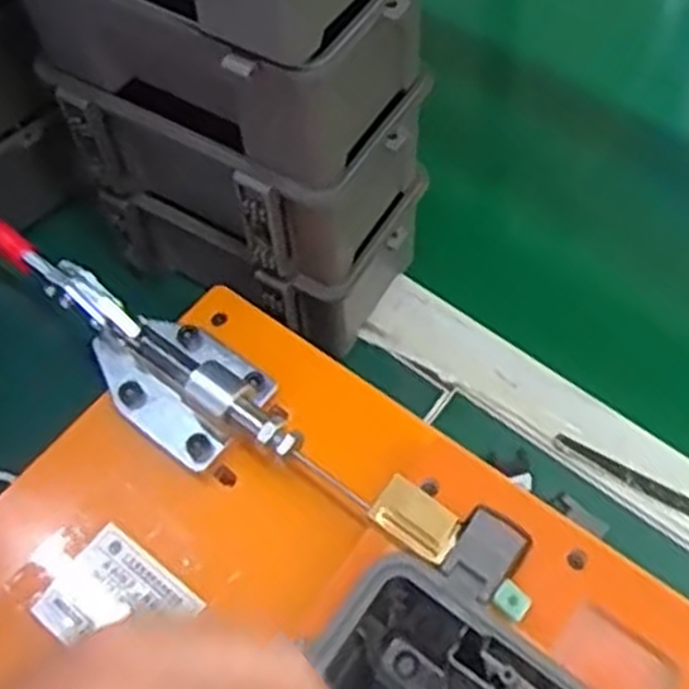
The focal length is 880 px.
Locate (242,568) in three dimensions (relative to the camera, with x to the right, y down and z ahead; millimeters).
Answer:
(-39, 84, 376)

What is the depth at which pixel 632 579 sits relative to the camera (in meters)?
0.34

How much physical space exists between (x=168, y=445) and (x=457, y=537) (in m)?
0.13

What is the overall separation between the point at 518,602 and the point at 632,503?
155 millimetres

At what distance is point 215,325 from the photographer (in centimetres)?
43.4

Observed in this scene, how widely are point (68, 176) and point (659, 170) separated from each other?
1.09 meters

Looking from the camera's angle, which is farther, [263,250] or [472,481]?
[263,250]

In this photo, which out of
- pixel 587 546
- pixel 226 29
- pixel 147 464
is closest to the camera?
pixel 226 29

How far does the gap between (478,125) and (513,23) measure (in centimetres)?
13.0

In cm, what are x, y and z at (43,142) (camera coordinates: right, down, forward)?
(-17.1, -11.7, 50.5)

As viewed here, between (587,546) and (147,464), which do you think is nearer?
(587,546)

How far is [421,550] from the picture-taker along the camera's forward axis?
1.126 feet

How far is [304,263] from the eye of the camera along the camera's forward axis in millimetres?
422

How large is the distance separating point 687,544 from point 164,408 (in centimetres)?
25.9

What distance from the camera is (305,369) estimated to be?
41.8 centimetres

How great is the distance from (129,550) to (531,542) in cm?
15.9

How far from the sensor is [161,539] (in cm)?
38.5

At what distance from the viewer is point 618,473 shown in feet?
1.54

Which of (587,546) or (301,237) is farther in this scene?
(301,237)

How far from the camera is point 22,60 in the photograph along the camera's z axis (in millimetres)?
440

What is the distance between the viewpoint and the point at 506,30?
0.85 meters

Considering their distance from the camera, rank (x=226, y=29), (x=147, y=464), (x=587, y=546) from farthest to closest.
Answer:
(x=147, y=464), (x=587, y=546), (x=226, y=29)

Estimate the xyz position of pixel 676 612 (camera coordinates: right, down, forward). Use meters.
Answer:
(0.121, 0.094, 0.336)
